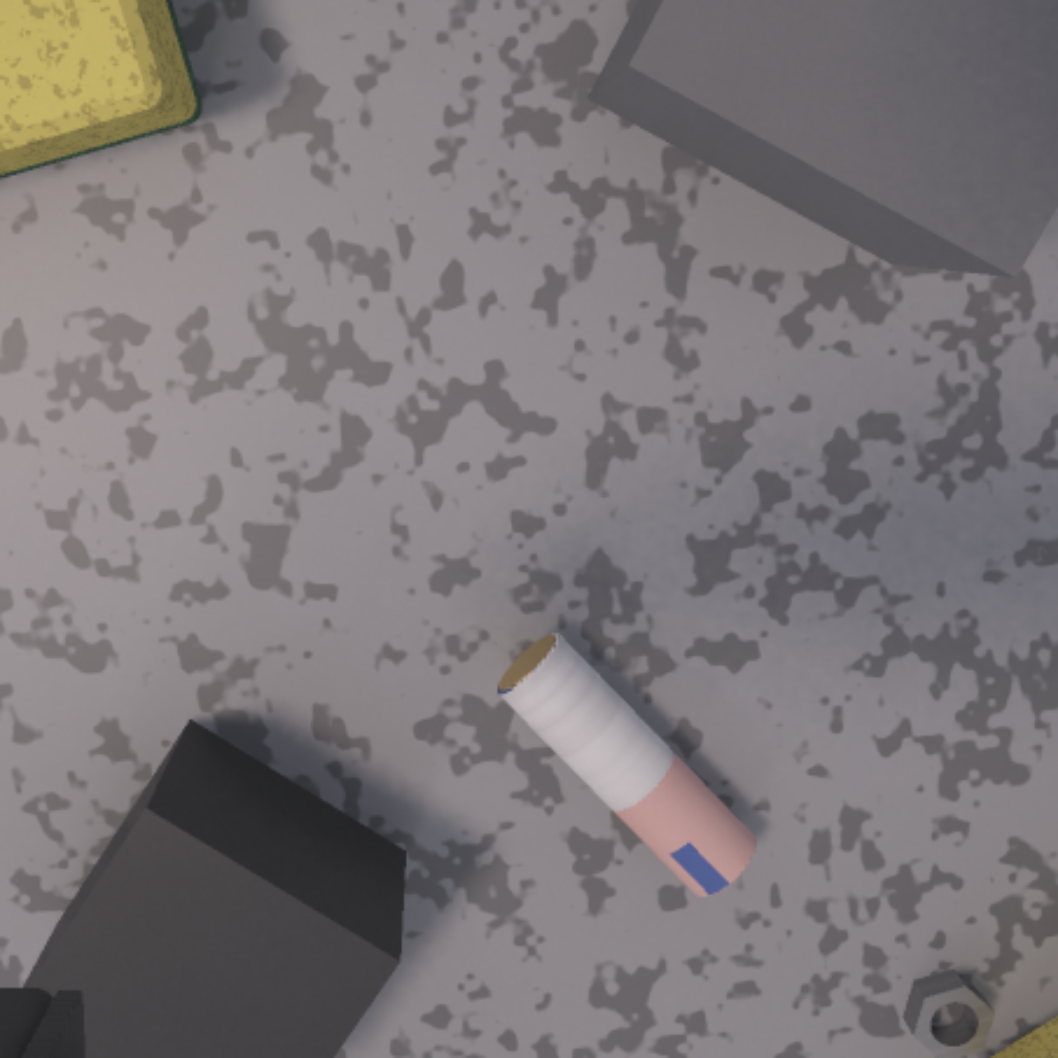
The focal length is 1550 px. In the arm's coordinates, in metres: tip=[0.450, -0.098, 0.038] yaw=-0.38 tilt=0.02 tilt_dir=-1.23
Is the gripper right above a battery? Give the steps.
Battery: at (627, 764)
Spot straight below the gripper: (508, 630)
Error right in the image ≈ 0.019 m
Error up in the image ≈ -0.020 m
Image right, in the arm's axes = (cos(yaw), sin(yaw)) = (cos(-0.38), sin(-0.38)) = (0.929, -0.371)
Image up, in the arm's axes = (-sin(yaw), cos(yaw)) = (0.371, 0.929)
Move = error right × image right + error up × image up = 0.019 × (0.929, -0.371) + (-0.020) × (0.371, 0.929) = (0.010, -0.026) m
Goal = tip + move = (0.450, -0.098) + (0.010, -0.026) = (0.460, -0.124) m
Distance to move = √(0.010² + (-0.026)²) = 0.028 m
Lined up (within 0.02 m)? 0.028 ≥ 0.02, so no
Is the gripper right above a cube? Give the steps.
Cube: at (898, 75)
Spot straight below the gripper: (508, 630)
Error right in the image ≈ 0.046 m
Error up in the image ≈ 0.087 m
Image right, in the arm's axes = (cos(yaw), sin(yaw)) = (cos(-0.38), sin(-0.38)) = (0.929, -0.371)
Image up, in the arm's axes = (-sin(yaw), cos(yaw)) = (0.371, 0.929)
Move = error right × image right + error up × image up = 0.046 × (0.929, -0.371) + 0.087 × (0.371, 0.929) = (0.075, 0.064) m
Goal = tip + move = (0.450, -0.098) + (0.075, 0.064) = (0.525, -0.034) m
Distance to move = √(0.075² + 0.064²) = 0.099 m
Lined up (within 0.02 m)? 0.099 ≥ 0.02, so no
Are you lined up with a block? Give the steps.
Block: at (230, 916)
Spot straight below the gripper: (508, 630)
Error right in the image ≈ -0.043 m
Error up in the image ≈ -0.032 m
Image right, in the arm's axes = (cos(yaw), sin(yaw)) = (cos(-0.38), sin(-0.38)) = (0.929, -0.371)
Image up, in the arm's axes = (-sin(yaw), cos(yaw)) = (0.371, 0.929)
Move = error right × image right + error up × image up = -0.043 × (0.929, -0.371) + (-0.032) × (0.371, 0.929) = (-0.052, -0.014) m
Goal = tip + move = (0.450, -0.098) + (-0.052, -0.014) = (0.398, -0.112) m
Distance to move = √((-0.052)² + (-0.014)²) = 0.054 m
Lined up (within 0.02 m)? 0.054 ≥ 0.02, so no
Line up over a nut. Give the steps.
Nut: at (963, 1028)
Spot straight below the gripper: (508, 630)
Error right in the image ≈ 0.081 m
Error up in the image ≈ -0.072 m
Image right, in the arm's axes = (cos(yaw), sin(yaw)) = (cos(-0.38), sin(-0.38)) = (0.929, -0.371)
Image up, in the arm's axes = (-sin(yaw), cos(yaw)) = (0.371, 0.929)
Move = error right × image right + error up × image up = 0.081 × (0.929, -0.371) + (-0.072) × (0.371, 0.929) = (0.049, -0.097) m
Goal = tip + move = (0.450, -0.098) + (0.049, -0.097) = (0.499, -0.195) m
Distance to move = √(0.049² + (-0.097)²) = 0.109 m
Lined up to begin with (within 0.02 m)? 0.109 ≥ 0.02, so no
